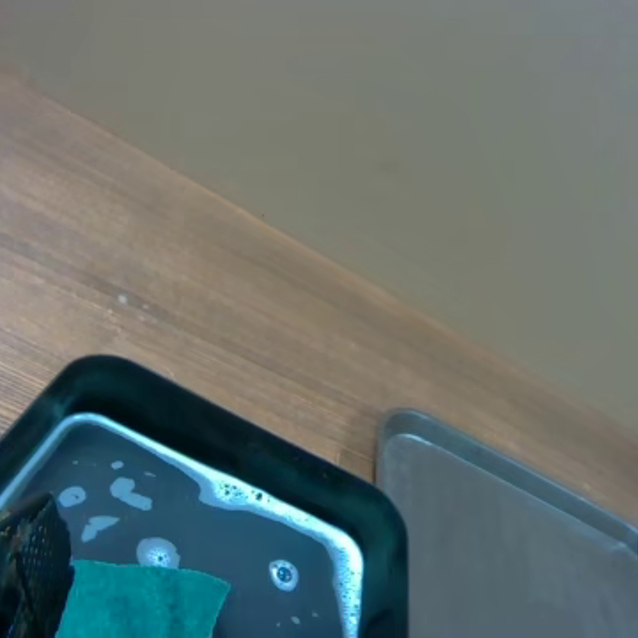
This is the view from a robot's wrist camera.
> Side of the green sponge at <128, 599> with respect to the end effector: left or right? Use a full sentence.
Compared with the jaws, the green sponge at <128, 599> is off to the left.
> Is the green sponge at <128, 599> still farther away than 0.17 m along the line the tool tip is pointing? Answer yes or no.
no
> For alignment with the green sponge at <128, 599>, how much vertical motion in the tool frame does the gripper need? Use a full sentence.
Relative to where the jaws point in the wrist view, the green sponge at <128, 599> is 0.109 m down.
